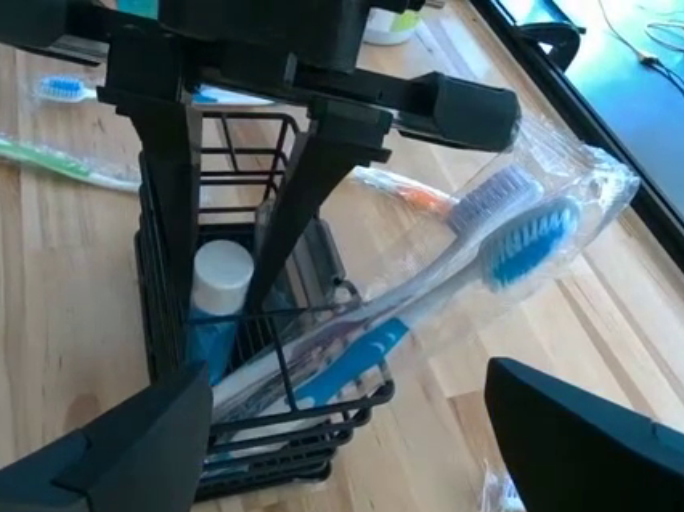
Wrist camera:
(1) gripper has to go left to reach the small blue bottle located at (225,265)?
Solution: Yes
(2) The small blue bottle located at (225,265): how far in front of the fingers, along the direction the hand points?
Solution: 9.0 centimeters
